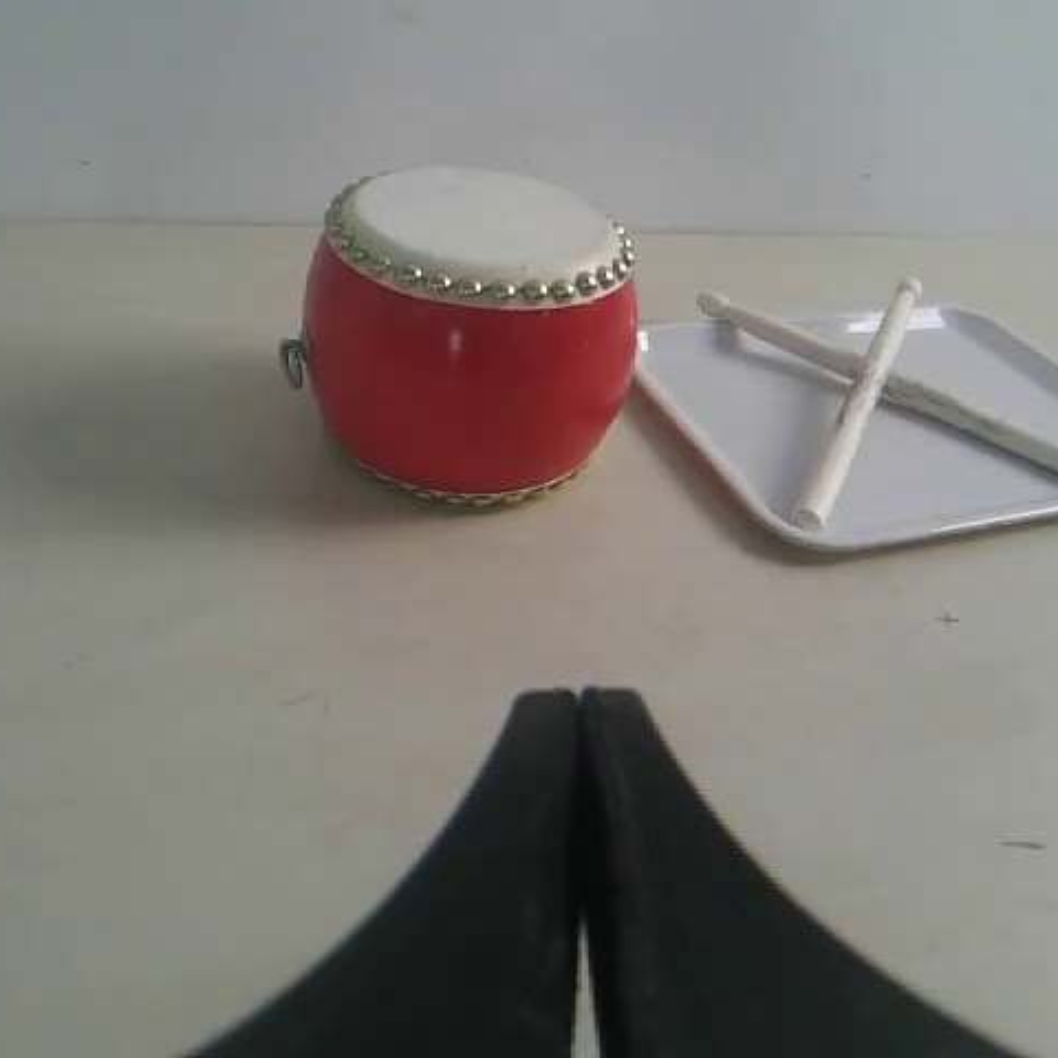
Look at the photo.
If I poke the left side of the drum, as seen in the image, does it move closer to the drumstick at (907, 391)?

yes

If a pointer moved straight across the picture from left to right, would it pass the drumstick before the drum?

no

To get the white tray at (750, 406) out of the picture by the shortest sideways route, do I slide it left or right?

right

